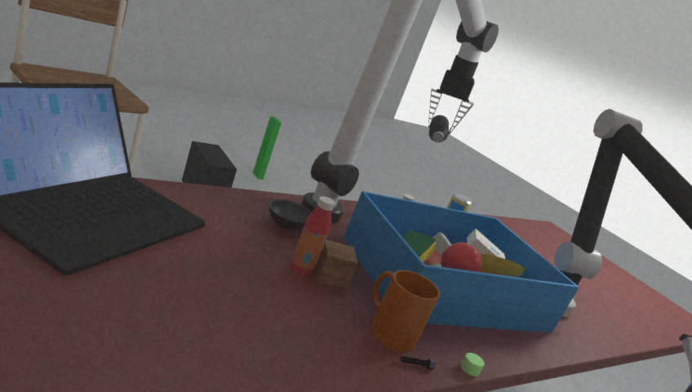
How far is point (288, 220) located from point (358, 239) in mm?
159

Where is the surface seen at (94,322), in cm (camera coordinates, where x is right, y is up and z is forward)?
(-32.9, -16.6, 67.9)

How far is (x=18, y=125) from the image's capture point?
0.863m

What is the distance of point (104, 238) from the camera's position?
2.742 feet

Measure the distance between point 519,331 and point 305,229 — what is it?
50.0cm

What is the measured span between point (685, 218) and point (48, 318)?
1.081m

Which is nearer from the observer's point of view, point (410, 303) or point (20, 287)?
point (20, 287)

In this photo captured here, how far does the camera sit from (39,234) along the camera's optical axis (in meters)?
0.785

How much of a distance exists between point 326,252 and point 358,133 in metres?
0.333

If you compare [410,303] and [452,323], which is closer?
[410,303]

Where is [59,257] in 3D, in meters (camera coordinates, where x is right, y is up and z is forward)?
(-0.416, -0.089, 0.754)

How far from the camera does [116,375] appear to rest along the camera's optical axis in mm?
615

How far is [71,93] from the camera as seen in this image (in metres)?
0.956

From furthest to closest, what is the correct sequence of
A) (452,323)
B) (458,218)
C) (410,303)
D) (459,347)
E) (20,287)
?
(458,218)
(452,323)
(459,347)
(410,303)
(20,287)

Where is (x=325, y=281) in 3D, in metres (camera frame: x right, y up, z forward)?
(-0.039, -0.160, 0.973)

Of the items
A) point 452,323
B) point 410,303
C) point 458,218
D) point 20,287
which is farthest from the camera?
point 458,218

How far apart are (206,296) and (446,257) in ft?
1.536

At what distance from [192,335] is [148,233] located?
0.825 feet

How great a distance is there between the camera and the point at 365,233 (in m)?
1.109

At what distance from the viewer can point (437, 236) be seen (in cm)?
117.2

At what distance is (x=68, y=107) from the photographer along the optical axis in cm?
94.8

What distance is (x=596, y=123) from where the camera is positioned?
4.047 ft
